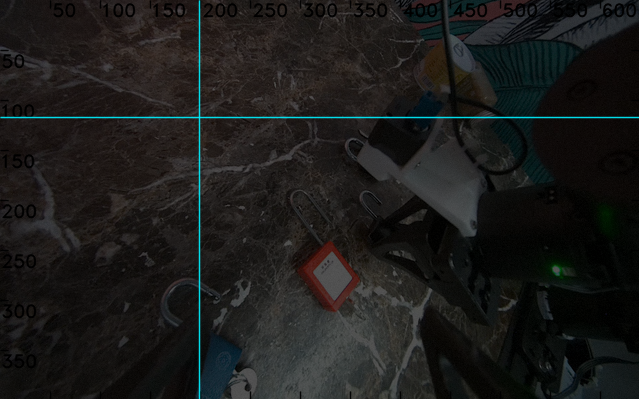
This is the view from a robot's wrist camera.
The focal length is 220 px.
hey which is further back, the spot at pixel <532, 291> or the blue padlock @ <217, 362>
The farther one is the spot at pixel <532, 291>.
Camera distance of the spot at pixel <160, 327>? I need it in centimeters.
16 cm.
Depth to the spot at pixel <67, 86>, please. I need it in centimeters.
Roughly 19 cm from the viewpoint.
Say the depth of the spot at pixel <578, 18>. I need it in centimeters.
38 cm, roughly.
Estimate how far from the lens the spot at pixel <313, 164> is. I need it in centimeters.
Somewhere near 26 cm.
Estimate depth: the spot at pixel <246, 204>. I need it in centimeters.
Its depth is about 22 cm.
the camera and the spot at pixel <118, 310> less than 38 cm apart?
yes
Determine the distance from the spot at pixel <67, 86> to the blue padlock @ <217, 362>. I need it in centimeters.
About 24 cm apart.
